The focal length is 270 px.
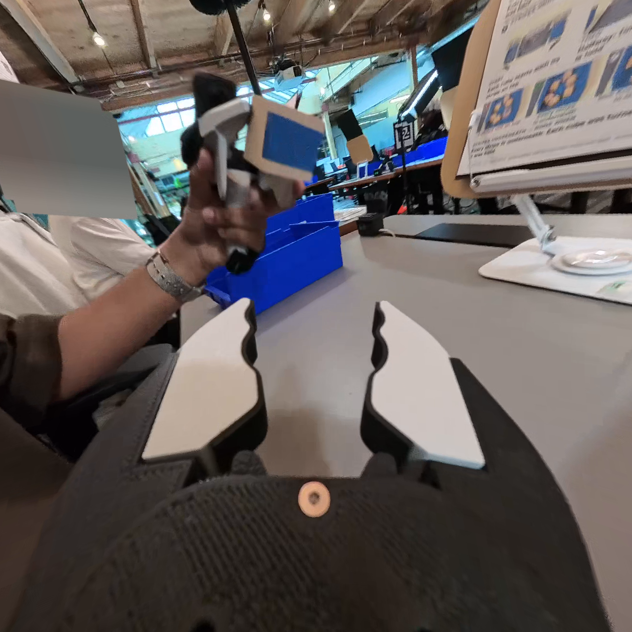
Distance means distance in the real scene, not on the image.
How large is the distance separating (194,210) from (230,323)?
21.7 cm

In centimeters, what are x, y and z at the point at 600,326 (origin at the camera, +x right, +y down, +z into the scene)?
(28.4, 1.1, 26.4)

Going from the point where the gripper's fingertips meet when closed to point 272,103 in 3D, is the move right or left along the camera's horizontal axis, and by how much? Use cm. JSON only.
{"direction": "left", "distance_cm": 2.7}

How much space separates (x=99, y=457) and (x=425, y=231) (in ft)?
2.44

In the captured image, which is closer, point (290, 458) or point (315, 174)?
point (290, 458)

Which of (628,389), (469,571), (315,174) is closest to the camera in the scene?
(469,571)

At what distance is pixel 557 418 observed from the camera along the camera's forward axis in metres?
0.20

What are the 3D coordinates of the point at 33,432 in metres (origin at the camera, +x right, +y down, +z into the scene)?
(-0.342, 0.141, 0.321)

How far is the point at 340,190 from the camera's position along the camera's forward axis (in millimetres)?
3234

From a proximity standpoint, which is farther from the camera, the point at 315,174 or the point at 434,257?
the point at 315,174

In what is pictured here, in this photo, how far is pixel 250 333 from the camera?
0.10 m

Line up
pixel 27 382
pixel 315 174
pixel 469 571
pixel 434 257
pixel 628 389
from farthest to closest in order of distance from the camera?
pixel 315 174 → pixel 434 257 → pixel 27 382 → pixel 628 389 → pixel 469 571

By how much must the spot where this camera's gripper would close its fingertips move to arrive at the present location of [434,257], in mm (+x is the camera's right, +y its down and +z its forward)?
(235, -108, 380)

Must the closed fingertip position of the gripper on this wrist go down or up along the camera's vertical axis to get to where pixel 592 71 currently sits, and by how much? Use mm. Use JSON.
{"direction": "up", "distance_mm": 221}

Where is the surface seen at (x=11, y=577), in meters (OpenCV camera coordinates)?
(-0.220, 0.189, 0.191)

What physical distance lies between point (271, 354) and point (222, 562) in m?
0.35

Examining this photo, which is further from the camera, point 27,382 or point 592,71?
point 27,382

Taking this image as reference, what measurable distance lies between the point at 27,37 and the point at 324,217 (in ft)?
18.03

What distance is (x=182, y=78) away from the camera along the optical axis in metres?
4.89

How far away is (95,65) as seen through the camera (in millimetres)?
4369

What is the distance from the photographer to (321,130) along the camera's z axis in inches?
7.03

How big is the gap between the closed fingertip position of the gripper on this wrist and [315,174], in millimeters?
5209

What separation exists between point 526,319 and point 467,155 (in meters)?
0.23

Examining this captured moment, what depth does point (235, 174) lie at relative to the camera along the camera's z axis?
264mm

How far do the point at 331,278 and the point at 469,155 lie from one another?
1.044 feet

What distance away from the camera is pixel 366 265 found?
599mm

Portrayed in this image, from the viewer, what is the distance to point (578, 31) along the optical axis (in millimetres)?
255
